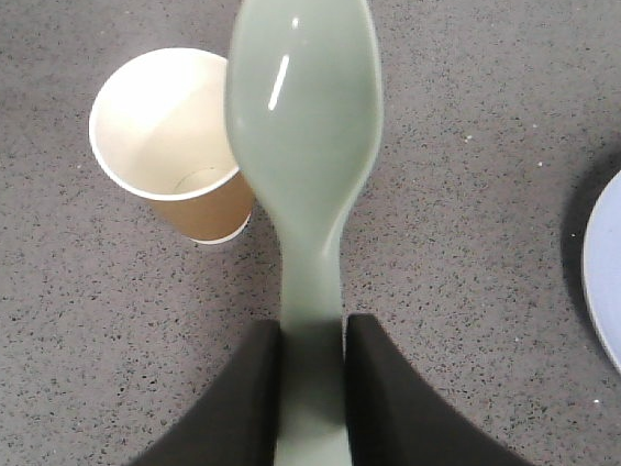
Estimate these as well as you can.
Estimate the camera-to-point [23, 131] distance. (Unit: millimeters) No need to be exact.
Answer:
Approximately 419 millimeters.
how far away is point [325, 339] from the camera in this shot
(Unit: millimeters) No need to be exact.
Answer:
Approximately 113 millimeters.
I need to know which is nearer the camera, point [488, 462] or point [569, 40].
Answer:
Point [488, 462].
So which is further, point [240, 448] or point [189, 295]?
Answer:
Point [189, 295].
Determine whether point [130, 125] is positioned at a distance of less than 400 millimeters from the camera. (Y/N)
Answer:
Y.
